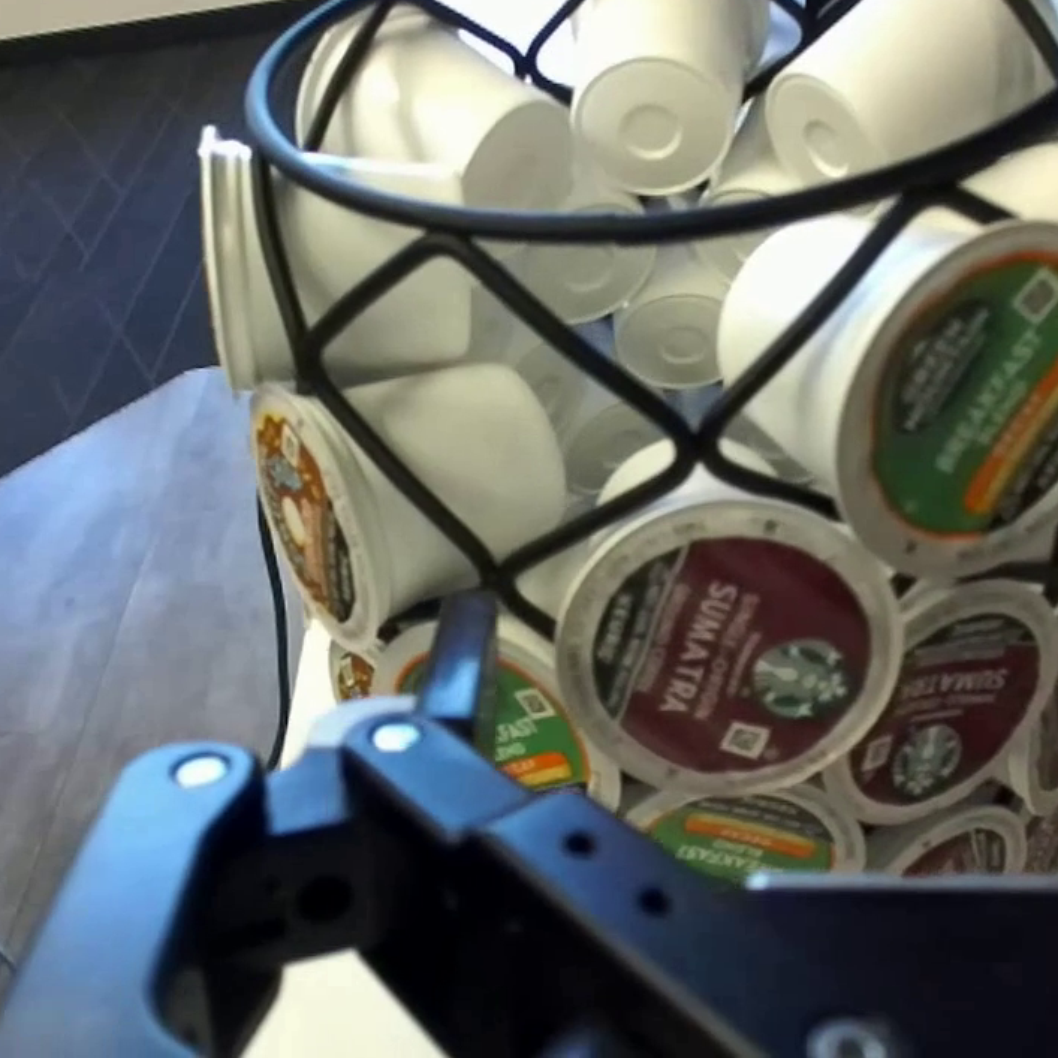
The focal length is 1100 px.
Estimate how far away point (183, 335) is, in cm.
240.7
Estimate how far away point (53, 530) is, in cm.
195.9
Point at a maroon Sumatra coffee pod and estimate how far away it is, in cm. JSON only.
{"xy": [732, 656], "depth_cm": 16.2}
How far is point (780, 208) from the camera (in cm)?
13.9
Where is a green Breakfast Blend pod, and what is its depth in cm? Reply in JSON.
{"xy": [986, 400], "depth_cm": 14.9}
